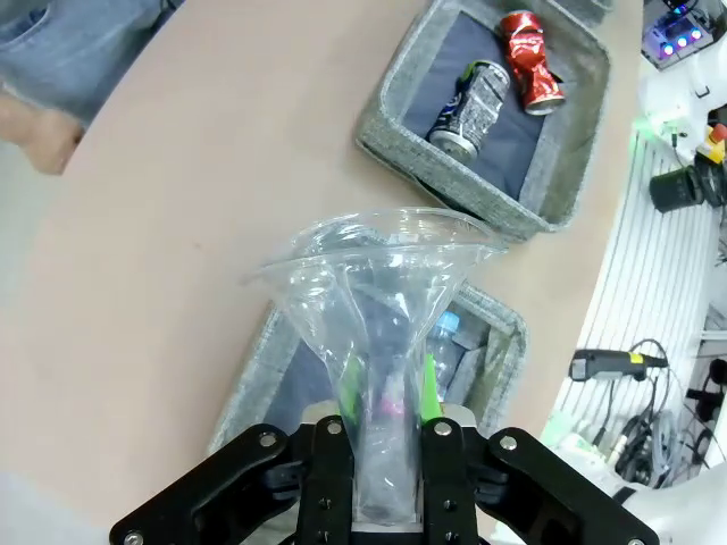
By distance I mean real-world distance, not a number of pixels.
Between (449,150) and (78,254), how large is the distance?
38.3cm

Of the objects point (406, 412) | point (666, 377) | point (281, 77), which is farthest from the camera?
point (666, 377)

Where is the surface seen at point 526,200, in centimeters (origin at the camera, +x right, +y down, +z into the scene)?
(17.2, -8.4, 41.9)

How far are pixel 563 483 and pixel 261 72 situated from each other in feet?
1.417

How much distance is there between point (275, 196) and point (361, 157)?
0.095 m

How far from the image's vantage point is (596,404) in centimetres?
58.3

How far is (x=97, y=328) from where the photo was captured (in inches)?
13.23

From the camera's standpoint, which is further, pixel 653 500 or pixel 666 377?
pixel 666 377

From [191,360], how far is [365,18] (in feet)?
1.358

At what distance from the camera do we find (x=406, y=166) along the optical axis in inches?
15.10

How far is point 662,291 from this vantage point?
645mm

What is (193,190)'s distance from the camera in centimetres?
36.5

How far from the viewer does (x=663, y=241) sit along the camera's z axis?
0.657 meters

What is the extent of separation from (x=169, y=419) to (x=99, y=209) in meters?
0.217

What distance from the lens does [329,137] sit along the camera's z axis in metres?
0.394

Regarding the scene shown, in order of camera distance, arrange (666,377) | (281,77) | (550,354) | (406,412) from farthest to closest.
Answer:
(666,377) → (550,354) → (281,77) → (406,412)

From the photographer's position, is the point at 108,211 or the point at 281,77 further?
the point at 281,77

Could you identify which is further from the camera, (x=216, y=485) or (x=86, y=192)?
(x=86, y=192)

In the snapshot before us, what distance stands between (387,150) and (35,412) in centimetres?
45.2

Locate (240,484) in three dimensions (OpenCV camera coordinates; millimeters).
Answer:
(-33, 53, 94)

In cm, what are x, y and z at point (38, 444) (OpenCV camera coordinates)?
(-35.1, 17.7, 30.9)

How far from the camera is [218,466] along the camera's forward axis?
95 millimetres

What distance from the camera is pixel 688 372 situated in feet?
2.090
